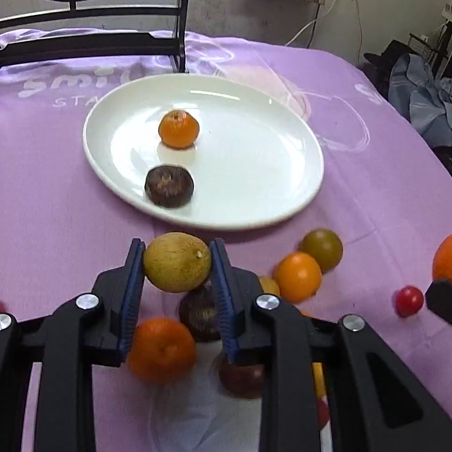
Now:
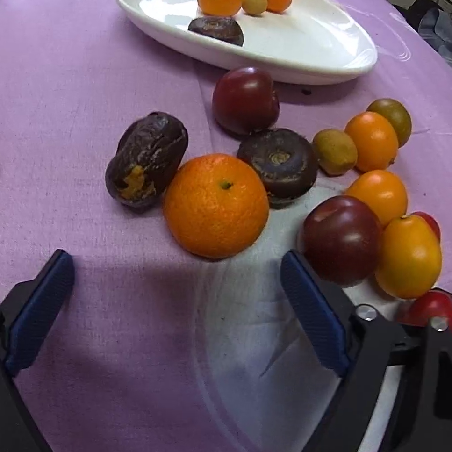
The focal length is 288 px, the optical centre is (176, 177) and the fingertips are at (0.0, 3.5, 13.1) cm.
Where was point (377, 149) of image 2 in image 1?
[299, 287]
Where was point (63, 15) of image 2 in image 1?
[42, 143]
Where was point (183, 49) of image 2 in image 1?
[141, 209]
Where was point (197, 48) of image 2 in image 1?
[151, 212]
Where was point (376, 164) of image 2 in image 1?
[297, 299]
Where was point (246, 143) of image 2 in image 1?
[186, 300]
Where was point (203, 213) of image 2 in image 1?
[149, 364]
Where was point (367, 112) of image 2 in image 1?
[297, 253]
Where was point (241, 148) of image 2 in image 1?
[182, 302]
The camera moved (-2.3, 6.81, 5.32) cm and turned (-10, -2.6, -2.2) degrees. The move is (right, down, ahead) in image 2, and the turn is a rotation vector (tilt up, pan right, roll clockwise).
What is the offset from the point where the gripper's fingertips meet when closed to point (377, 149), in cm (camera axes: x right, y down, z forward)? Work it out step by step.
In image 1: (299, 287)
Lens distortion: too large to triangulate
Depth ≈ 14.0 cm
Right of the camera ≈ 11.9 cm
Down from the camera ≈ -1.6 cm
From the fingertips = (right, down, depth) − fingertips = (11.9, -1.6, 14.0) − (0.0, 3.5, 13.1) = (11.9, -5.1, 0.9) cm
Between the fingers? no
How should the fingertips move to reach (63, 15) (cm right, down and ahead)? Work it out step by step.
In image 1: (42, 143)
Lens distortion: too large to triangulate
Depth ≈ 24.1 cm
Right of the camera ≈ -11.3 cm
Down from the camera ≈ -16.3 cm
From the fingertips = (right, down, depth) − fingertips = (-11.3, -16.3, 24.1) − (0.0, 3.5, 13.1) = (-11.3, -19.8, 11.0) cm
Between the fingers? no
